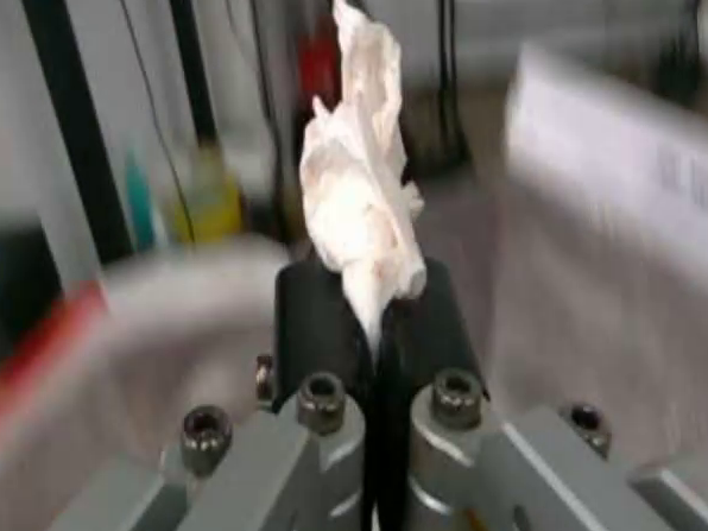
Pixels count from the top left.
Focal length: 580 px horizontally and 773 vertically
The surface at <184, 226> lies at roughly 105.9 cm from the camera.
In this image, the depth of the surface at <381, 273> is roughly 12.0 cm.
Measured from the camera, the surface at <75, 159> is 79.8 cm away.
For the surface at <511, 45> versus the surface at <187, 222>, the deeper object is the surface at <511, 45>.
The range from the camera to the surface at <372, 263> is 12.0 cm.
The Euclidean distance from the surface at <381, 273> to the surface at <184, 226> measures 99.5 cm.
